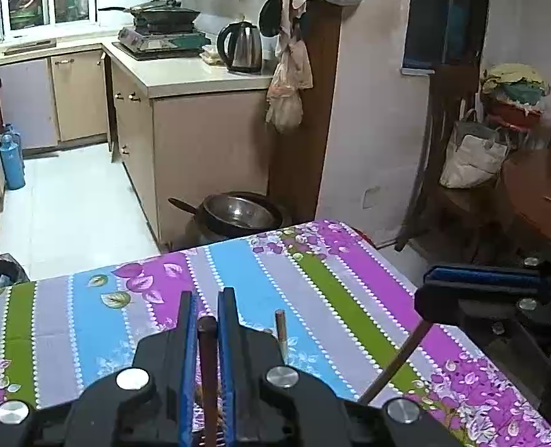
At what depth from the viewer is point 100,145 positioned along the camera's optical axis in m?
2.649

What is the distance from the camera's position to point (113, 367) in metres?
0.429

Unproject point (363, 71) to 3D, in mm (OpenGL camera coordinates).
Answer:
(336, 545, -1319)

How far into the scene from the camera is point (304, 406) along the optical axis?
0.071 m

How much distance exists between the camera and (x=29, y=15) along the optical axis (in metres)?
2.260

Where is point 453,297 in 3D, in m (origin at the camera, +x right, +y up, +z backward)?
(0.070, -0.028, -0.138)

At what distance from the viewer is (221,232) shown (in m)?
1.399

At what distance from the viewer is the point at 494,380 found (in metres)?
0.459

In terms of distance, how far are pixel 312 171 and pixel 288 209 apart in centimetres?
25.8

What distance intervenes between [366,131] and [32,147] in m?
2.273

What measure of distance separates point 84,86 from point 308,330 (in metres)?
2.490

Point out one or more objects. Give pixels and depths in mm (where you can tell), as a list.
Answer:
- brown chopstick (206, 374)
- striped floral cloth (332, 286): 607 mm

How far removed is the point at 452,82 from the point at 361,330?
151.4cm

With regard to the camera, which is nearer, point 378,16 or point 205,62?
point 378,16

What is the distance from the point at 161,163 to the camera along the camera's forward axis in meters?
1.435

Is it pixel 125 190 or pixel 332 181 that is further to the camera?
pixel 125 190

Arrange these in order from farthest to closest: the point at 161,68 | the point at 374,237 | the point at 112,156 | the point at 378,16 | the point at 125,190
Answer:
the point at 112,156
the point at 125,190
the point at 374,237
the point at 161,68
the point at 378,16

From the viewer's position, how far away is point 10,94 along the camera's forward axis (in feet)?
6.771
